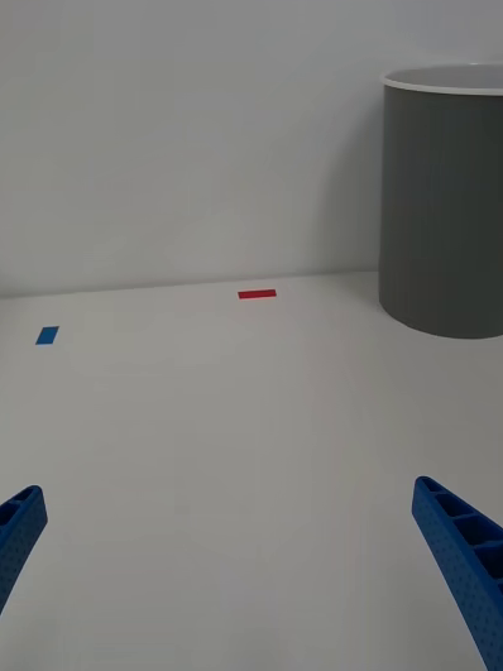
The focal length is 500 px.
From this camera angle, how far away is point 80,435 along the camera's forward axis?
402 mm

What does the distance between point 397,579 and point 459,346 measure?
0.280 metres

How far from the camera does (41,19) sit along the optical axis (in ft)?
1.568

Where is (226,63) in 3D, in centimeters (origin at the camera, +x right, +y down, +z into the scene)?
(-2.6, -27.9, 51.8)

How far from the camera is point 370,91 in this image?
0.550 meters

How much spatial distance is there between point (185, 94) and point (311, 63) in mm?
136

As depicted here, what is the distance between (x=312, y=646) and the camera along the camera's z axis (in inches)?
10.37

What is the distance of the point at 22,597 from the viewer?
28.3 cm

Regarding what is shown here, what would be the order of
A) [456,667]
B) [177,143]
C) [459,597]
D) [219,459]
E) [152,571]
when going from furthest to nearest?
[177,143]
[219,459]
[152,571]
[456,667]
[459,597]

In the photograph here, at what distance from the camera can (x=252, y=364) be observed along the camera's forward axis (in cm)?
48.8

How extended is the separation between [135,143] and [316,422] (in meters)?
0.361

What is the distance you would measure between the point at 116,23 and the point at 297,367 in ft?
1.240

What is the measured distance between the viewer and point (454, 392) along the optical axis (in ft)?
1.461

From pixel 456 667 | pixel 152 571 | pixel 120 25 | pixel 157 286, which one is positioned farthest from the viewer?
pixel 157 286

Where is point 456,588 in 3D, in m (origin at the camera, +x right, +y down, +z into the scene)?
(0.053, 0.065, 0.126)

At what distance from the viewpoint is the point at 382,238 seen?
552 mm

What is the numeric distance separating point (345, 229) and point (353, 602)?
1.513 feet

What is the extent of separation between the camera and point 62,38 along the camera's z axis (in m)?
0.488

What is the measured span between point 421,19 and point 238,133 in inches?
8.45

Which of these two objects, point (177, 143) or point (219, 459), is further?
point (177, 143)

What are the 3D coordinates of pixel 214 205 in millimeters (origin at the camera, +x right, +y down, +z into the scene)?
(-45, -154, 596)

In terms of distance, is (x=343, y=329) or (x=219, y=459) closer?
(x=219, y=459)

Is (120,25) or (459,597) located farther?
(120,25)
